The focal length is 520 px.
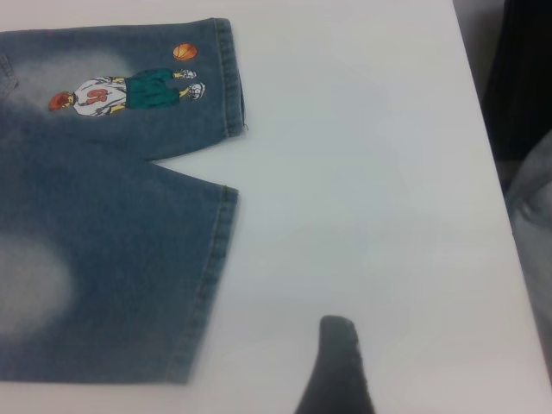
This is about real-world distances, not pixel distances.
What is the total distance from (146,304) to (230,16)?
371mm

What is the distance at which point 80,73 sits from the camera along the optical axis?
593 mm

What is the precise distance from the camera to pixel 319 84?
569 mm

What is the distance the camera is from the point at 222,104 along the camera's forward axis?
55.7 centimetres

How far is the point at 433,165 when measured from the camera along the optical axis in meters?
0.51

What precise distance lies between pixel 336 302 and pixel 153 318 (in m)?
0.15

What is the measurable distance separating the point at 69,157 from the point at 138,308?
7.27 inches

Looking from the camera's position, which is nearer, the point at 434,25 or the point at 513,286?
the point at 513,286

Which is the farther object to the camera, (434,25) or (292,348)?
(434,25)

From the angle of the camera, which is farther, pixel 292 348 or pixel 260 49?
pixel 260 49

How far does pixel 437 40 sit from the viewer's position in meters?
0.59

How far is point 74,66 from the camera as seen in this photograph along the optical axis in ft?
1.97

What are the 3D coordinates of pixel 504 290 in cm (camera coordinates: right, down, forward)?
(19.2, 6.4, 43.4)

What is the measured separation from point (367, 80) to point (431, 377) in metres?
0.32

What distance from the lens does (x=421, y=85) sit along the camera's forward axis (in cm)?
55.9

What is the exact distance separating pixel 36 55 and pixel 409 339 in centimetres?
51.3

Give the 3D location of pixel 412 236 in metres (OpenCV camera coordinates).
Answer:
(0.125, 0.022, 0.465)

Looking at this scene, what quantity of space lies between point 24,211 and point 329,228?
286 millimetres

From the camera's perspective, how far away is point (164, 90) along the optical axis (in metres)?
0.57

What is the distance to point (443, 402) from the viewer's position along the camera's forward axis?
15.49 inches

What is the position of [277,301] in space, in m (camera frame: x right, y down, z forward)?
(0.005, 0.076, 0.442)
